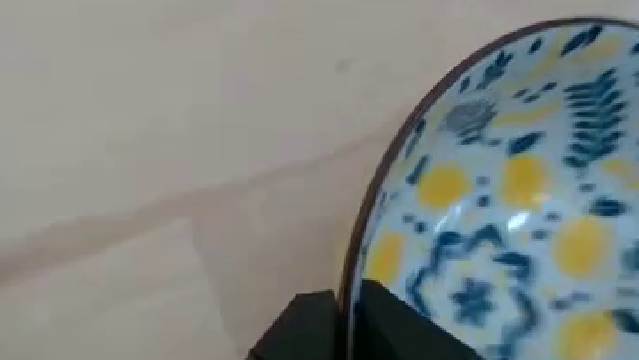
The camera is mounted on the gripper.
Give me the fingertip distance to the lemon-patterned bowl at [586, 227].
8.1 cm.
